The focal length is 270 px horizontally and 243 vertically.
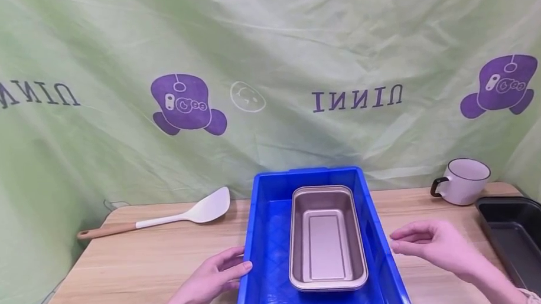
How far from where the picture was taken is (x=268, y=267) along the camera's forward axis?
0.519 meters

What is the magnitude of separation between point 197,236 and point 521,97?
0.747 m

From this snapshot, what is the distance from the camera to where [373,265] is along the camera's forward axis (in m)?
0.470

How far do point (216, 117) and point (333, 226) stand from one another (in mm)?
347

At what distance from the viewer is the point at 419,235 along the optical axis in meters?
0.368

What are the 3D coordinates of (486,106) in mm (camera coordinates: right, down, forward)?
(440, -107, 522)

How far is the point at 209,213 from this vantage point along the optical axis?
2.136 ft

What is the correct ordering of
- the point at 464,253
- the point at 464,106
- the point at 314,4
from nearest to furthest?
the point at 464,253, the point at 314,4, the point at 464,106

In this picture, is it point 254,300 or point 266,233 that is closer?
point 254,300

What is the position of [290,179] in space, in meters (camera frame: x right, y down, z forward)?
(0.047, 0.069, 0.624)

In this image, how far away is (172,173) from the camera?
0.669 meters

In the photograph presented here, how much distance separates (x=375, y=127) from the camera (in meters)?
0.565

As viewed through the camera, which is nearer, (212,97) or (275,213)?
(212,97)

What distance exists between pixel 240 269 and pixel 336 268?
18.5cm

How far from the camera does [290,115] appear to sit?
0.559 meters

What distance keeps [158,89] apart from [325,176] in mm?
380

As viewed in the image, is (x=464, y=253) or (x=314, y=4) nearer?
(x=464, y=253)

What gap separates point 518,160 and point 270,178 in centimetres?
58.4

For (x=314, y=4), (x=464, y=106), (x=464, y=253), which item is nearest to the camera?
(x=464, y=253)

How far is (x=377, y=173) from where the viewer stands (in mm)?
626

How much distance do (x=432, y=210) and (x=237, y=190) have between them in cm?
46.8

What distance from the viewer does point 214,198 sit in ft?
2.218

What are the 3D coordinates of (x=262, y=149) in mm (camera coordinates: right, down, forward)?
(-17, -5, 613)
